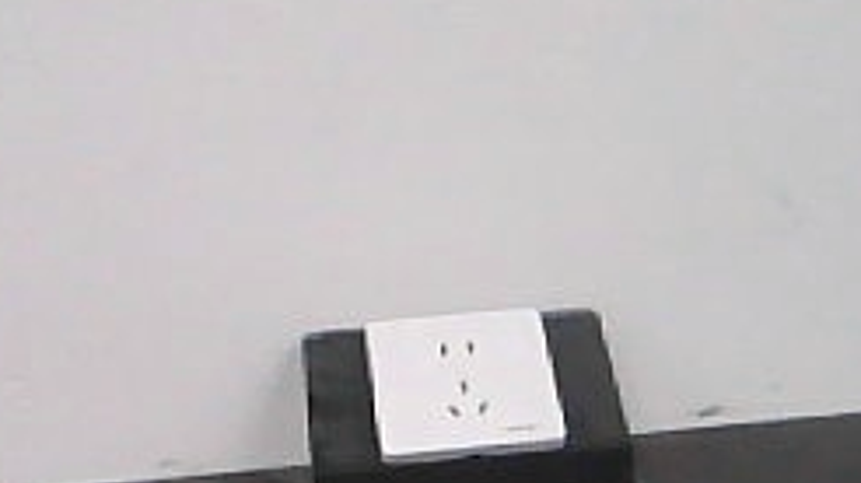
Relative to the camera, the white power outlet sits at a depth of 80.4 cm.
